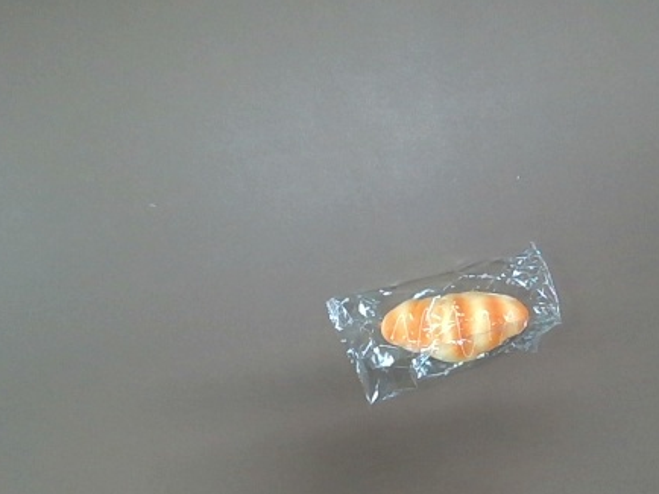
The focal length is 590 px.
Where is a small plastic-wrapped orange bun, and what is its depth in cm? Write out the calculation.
Location: (459, 326)
Opposite edges: (383, 335), (527, 320)
Span in the image = √((527 − 383)² + (335 − 320)²) = 145 px
Actual span ≈ 13.0 cm
Depth = focal length × actual span ÷ span in the image = 590 × 13.0 ÷ 145 = 52.9 cm
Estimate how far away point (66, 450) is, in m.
0.559
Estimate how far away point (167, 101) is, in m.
0.520
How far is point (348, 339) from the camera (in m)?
0.545
